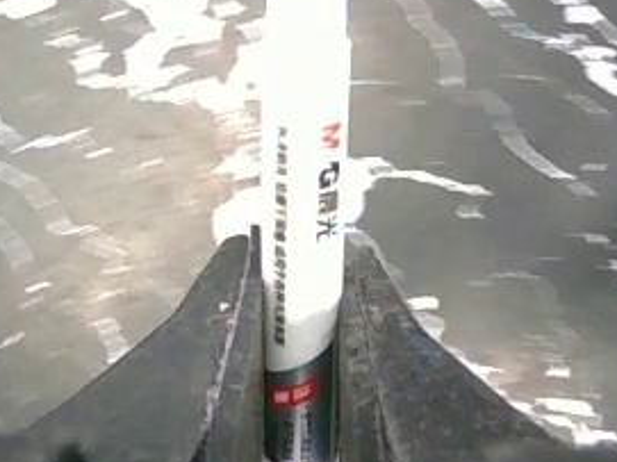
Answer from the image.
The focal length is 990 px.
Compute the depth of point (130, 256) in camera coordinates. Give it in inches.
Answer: 13 in
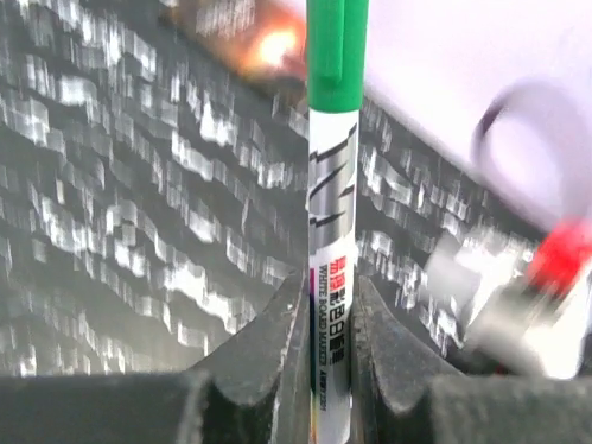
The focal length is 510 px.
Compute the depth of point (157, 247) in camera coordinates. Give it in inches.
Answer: 18 in
